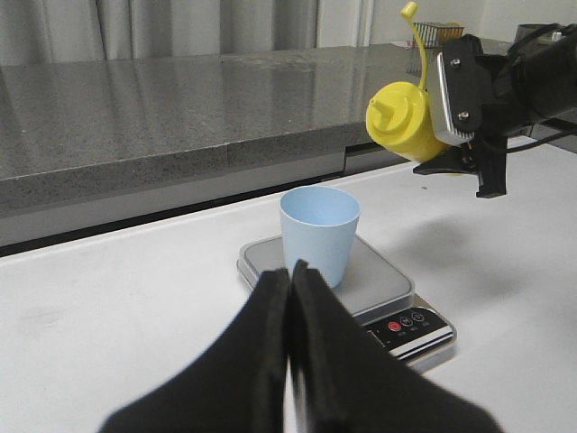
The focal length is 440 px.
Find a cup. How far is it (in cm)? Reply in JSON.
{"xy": [319, 216], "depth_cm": 44.9}
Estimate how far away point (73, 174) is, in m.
0.514
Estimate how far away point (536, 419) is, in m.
0.354
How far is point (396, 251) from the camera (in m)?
0.556
